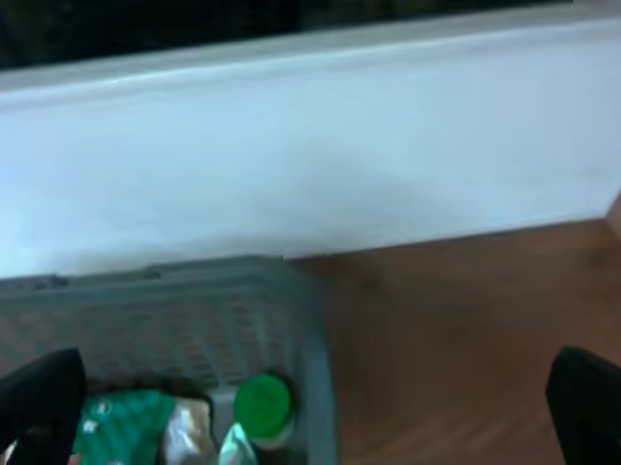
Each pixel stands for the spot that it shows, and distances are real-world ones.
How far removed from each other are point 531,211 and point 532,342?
0.807 ft

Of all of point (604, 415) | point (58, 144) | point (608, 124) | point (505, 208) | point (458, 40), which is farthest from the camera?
point (505, 208)

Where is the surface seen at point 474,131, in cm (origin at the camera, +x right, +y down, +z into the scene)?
(23.9, -14.8, 60.3)

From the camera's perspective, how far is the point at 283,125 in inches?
22.41

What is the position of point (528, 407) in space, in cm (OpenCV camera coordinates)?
(30.0, 24.1, 56.6)

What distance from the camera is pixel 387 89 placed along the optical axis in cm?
54.1

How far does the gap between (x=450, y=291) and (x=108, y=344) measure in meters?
0.518

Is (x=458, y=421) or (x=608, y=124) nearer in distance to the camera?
(x=458, y=421)

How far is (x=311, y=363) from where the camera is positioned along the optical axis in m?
0.355

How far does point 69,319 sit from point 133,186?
233 mm

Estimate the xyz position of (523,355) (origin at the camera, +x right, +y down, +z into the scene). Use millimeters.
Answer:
(318, 184, 616)

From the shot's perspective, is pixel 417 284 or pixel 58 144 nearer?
pixel 58 144

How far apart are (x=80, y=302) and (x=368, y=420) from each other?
1.292 ft

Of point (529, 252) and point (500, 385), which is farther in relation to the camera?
point (529, 252)

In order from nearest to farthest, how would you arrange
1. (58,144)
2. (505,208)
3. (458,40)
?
(458,40) → (58,144) → (505,208)

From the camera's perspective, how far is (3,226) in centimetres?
65.5

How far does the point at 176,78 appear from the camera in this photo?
515 mm

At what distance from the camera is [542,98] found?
22.52 inches

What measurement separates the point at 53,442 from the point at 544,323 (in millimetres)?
706

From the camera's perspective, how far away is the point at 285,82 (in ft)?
1.716

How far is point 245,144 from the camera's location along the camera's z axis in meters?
0.585

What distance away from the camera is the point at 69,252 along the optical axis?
70.8 cm

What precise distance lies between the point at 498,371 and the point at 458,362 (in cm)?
5.7
